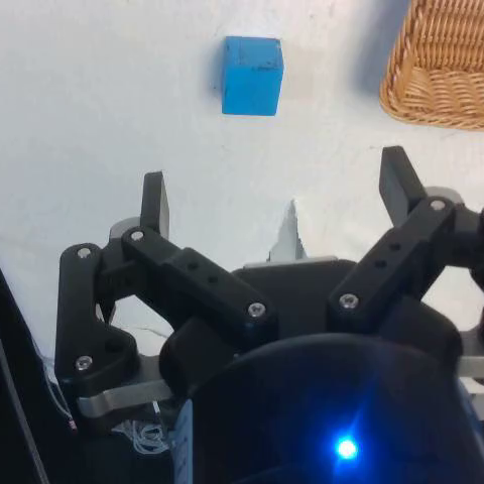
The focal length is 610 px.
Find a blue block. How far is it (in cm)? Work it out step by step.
Position in the image: (252, 74)
Opposite edges: (250, 115), (253, 38)
Apparent size = sqrt((253 - 250)^2 + (115 - 38)^2) = 77 px
True size ≈ 6.7 cm
Distance from the camera = focal length * true size / apparent size = 610 * 6.7 / 77 = 53.1 cm
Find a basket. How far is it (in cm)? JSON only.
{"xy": [453, 70], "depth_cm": 56.0}
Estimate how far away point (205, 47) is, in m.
0.563
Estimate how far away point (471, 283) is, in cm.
79.0
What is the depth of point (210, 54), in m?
0.568
